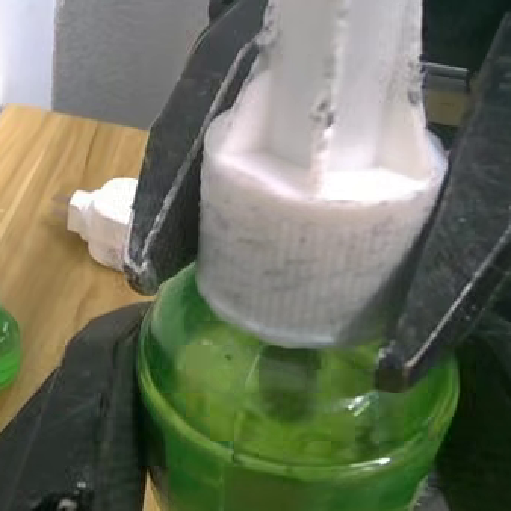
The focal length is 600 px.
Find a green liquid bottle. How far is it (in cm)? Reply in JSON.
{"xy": [295, 439], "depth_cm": 6.3}
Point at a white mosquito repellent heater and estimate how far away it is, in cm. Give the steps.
Pixel: (109, 216)
Opposite edges: (93, 259), (103, 185)
Size in the image = sqrt((103 - 93)^2 + (259 - 185)^2) = 75 px
Actual size: about 5.1 cm
Depth = focal length * actual size / size in the image = 600 * 5.1 / 75 = 40.8 cm
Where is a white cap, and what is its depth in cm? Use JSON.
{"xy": [333, 61], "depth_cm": 5.3}
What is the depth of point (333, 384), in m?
0.07
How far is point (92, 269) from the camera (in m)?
0.40
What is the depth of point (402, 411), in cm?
6.5
